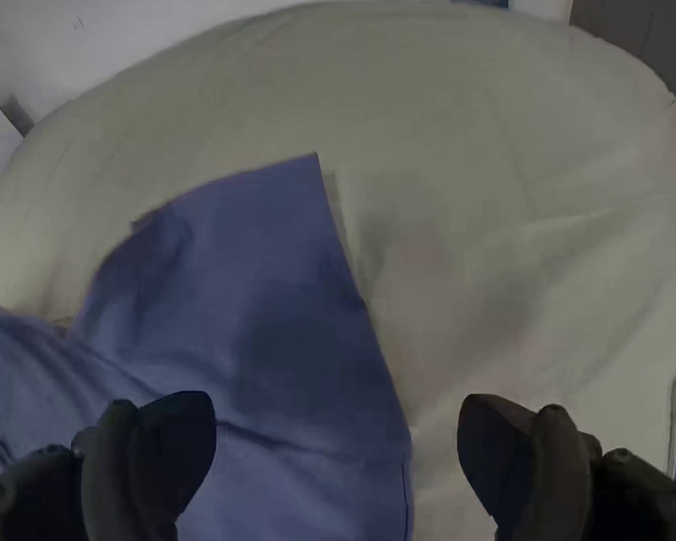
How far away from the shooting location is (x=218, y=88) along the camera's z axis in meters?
0.284

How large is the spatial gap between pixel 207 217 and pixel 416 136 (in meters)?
0.163

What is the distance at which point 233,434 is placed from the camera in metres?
0.124

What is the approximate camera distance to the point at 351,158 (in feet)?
0.624

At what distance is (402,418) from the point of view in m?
0.119

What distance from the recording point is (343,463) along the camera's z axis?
11.4 cm

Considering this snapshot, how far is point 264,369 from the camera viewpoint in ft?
0.444

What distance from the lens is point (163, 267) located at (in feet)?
0.569

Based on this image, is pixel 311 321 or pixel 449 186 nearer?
pixel 311 321

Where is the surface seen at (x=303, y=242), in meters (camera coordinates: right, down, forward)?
(-0.019, -0.016, 0.160)

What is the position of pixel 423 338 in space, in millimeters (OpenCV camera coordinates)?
(42, 34, 133)

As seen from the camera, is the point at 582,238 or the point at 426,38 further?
the point at 426,38

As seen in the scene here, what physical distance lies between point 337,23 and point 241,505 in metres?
0.594

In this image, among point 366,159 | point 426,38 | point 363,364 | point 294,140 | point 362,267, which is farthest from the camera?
point 426,38

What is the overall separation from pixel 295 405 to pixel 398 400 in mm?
49

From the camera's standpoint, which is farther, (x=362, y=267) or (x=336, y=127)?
(x=336, y=127)

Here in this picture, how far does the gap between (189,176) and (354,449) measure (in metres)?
0.231

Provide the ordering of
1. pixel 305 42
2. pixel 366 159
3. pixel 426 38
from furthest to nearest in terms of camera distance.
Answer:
pixel 305 42 > pixel 426 38 > pixel 366 159

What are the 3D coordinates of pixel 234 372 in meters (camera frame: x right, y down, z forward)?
(-0.055, 0.054, 0.137)

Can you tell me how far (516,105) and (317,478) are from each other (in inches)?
12.56

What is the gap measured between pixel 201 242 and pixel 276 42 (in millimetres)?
375

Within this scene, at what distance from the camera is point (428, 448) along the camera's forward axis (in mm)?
111

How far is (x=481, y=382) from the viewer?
0.393 ft
